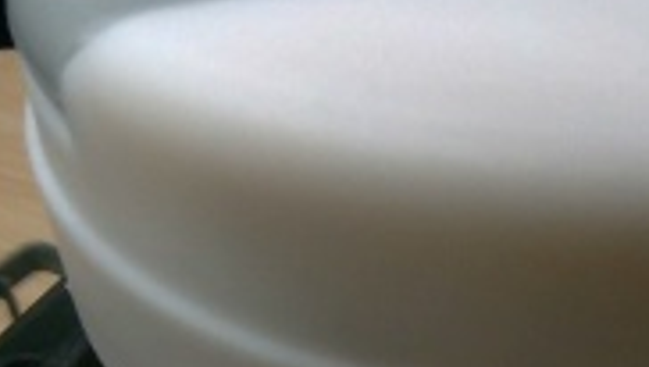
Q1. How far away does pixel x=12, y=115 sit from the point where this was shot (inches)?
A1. Around 20.8 inches

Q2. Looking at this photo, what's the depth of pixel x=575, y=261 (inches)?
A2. Around 1.5 inches

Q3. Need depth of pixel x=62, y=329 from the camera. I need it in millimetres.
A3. Around 76 millimetres

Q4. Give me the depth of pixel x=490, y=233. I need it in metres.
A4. Around 0.039 metres

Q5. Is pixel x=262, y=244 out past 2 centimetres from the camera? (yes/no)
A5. Yes

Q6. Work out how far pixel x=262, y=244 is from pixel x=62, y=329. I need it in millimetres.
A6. Around 40 millimetres

